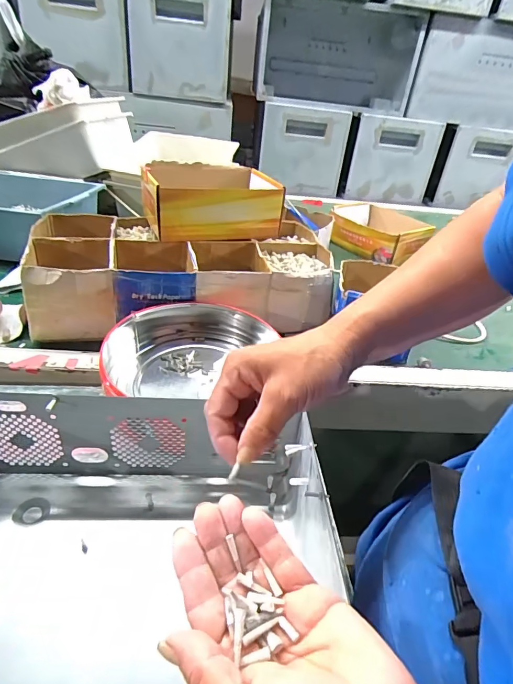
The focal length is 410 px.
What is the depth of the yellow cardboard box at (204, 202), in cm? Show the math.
Edges: (142, 199), (285, 199)
Actual size ≈ 27.2 cm
Size in the image = 285 − 142 = 143 px
Distance = focal length × actual size ÷ size in the image = 410 × 27.2 ÷ 143 = 78.0 cm
